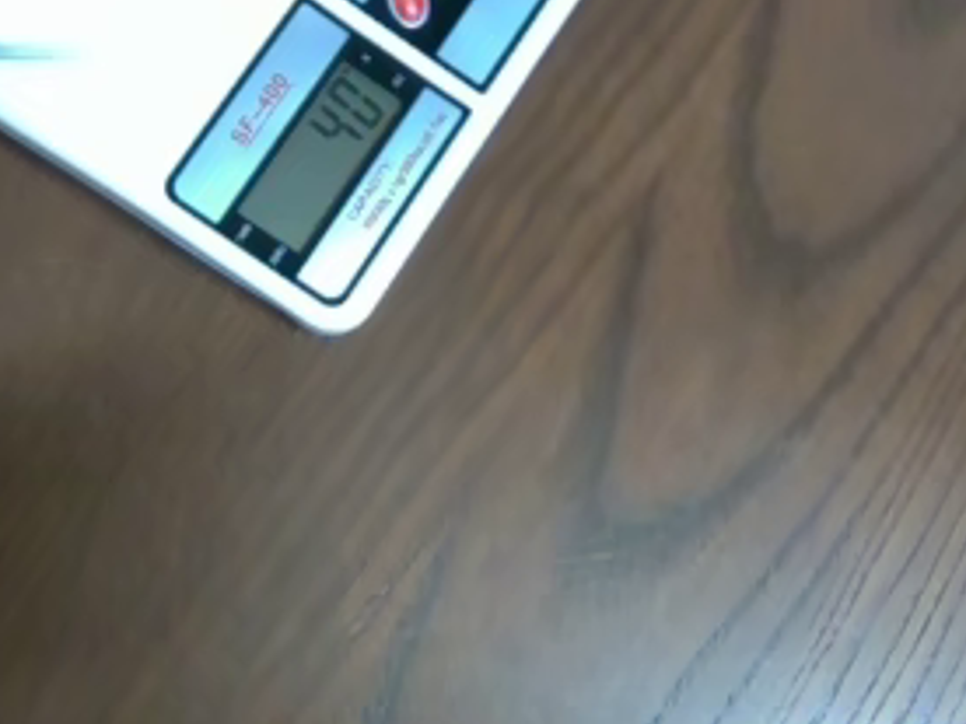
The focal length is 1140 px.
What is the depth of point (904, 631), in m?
0.306
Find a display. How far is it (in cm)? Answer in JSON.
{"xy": [351, 113], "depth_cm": 30.3}
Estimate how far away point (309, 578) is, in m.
0.300
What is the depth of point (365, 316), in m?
0.299
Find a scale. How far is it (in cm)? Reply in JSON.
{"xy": [257, 61], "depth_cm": 30.1}
